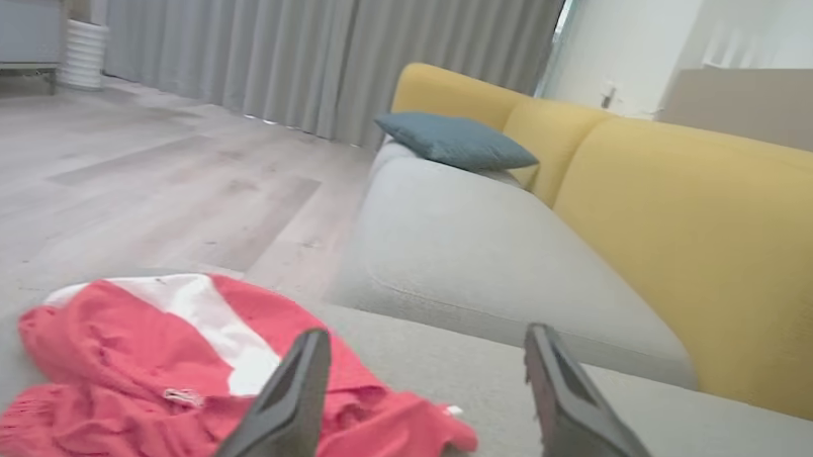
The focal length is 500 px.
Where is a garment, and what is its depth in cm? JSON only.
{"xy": [157, 349], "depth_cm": 30.8}
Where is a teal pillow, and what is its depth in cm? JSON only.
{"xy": [453, 142], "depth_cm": 170.9}
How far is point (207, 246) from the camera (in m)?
1.41
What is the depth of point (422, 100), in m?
2.82
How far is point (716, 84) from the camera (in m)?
1.52
